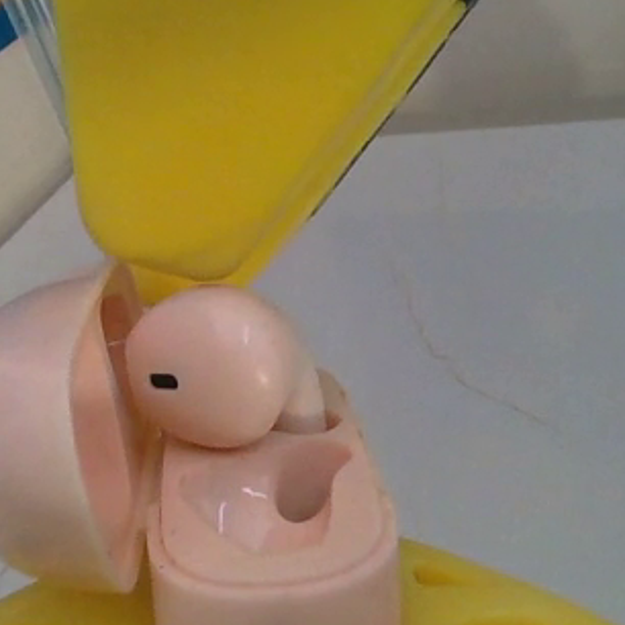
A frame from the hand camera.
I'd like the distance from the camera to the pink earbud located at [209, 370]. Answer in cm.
I'd estimate 7.0 cm.
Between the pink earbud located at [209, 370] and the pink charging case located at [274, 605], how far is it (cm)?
Best guess: 2.0 cm.
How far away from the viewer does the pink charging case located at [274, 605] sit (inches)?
That's 2.4 in.
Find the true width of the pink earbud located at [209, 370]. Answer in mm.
15 mm or so.
